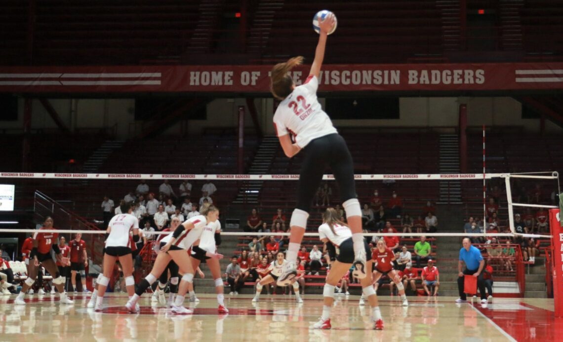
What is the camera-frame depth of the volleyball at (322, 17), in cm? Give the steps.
Edge pixels: (312, 22), (337, 22)
Physical size across the line of sight ≈ 23.3 cm
Size in the image = 337 - 312 = 25 px
Focal length ≈ 660 px
Distance from the camera = focal length × physical size / size in the image = 660 × 23.3 / 25 = 615.1 cm
